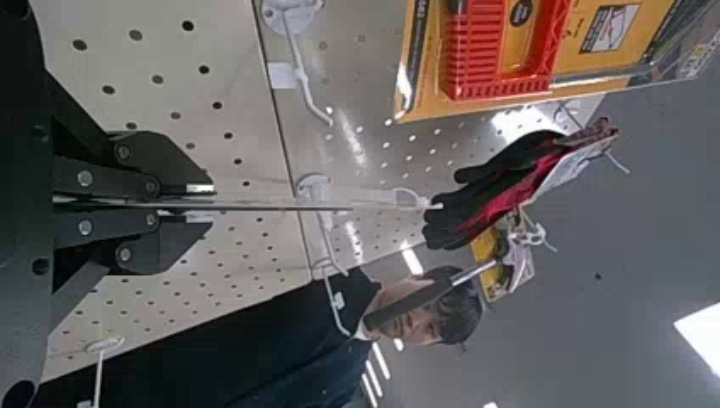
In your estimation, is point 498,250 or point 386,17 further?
point 498,250

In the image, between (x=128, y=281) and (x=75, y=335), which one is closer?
(x=128, y=281)

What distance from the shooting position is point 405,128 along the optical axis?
35.8 centimetres

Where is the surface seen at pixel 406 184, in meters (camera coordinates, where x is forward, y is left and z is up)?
(0.434, -0.052, 0.028)

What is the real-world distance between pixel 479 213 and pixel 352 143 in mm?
135

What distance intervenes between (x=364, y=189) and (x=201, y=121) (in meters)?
0.190

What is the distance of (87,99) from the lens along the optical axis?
0.225 meters

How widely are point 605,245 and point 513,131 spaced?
1.469m

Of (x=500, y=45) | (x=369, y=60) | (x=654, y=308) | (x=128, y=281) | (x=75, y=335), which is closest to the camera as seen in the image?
(x=500, y=45)

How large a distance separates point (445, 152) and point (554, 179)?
11.7 cm

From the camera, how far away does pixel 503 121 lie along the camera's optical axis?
41.0 centimetres

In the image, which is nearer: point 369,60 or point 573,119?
point 369,60

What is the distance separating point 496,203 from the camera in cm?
35.5

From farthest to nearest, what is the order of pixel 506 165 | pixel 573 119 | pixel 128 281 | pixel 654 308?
pixel 654 308, pixel 573 119, pixel 128 281, pixel 506 165

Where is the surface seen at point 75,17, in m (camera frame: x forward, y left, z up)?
(0.193, 0.151, 0.101)

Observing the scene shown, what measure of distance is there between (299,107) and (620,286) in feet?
5.801

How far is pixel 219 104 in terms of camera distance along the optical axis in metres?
0.266

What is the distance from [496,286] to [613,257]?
1.342 m

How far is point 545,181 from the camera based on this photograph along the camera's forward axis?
377 mm

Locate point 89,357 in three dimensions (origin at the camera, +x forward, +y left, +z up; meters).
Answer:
(0.451, 0.337, -0.185)

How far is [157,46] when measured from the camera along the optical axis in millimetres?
218

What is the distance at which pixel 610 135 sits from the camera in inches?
14.65

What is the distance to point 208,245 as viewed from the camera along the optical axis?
1.237ft
